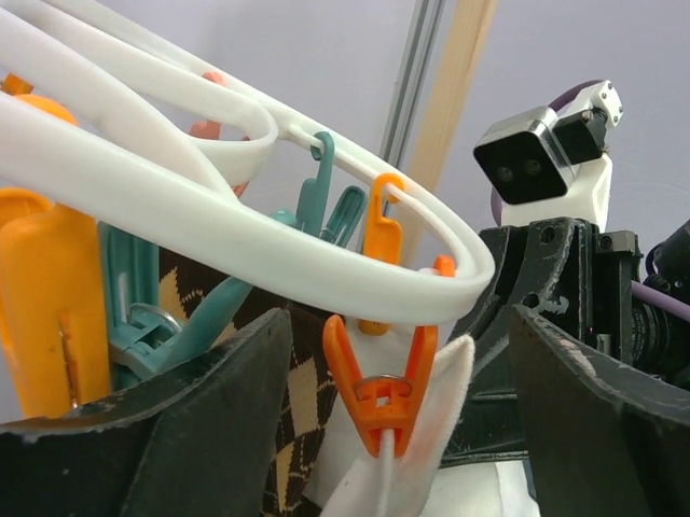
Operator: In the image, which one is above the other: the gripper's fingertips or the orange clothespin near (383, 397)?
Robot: the gripper's fingertips
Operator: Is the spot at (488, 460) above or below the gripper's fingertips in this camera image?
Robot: below
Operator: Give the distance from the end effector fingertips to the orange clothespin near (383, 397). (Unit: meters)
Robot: 0.027
